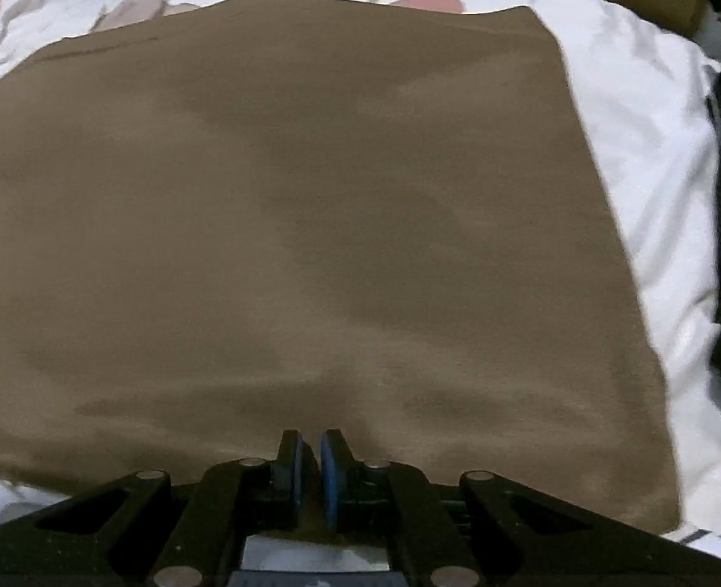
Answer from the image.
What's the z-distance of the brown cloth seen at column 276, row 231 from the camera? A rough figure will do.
Approximately 21 centimetres.
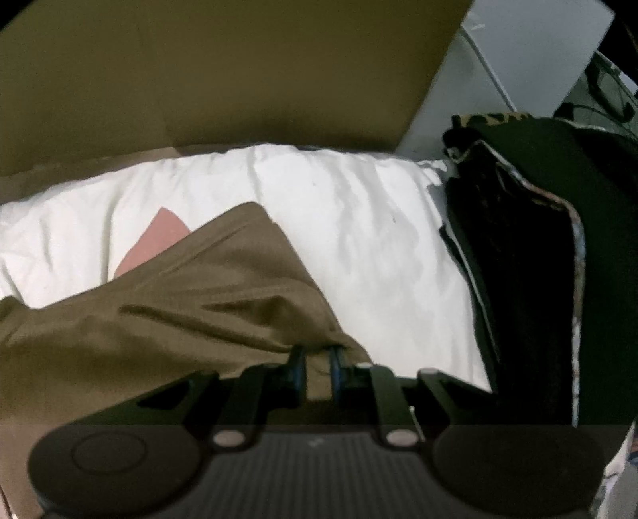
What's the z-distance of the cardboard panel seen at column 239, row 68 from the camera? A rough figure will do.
Approximately 17 centimetres.
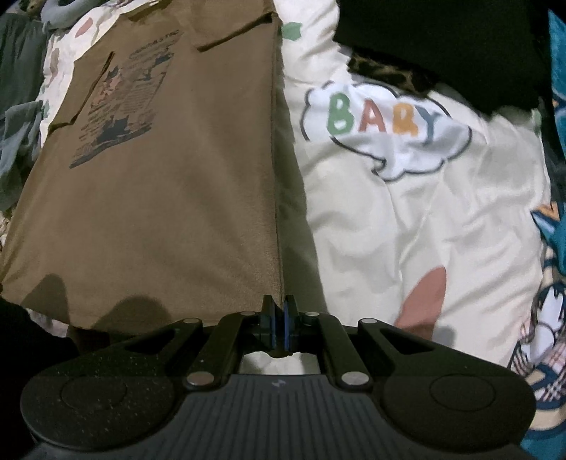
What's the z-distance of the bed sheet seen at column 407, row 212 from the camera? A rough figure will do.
Approximately 23 centimetres.
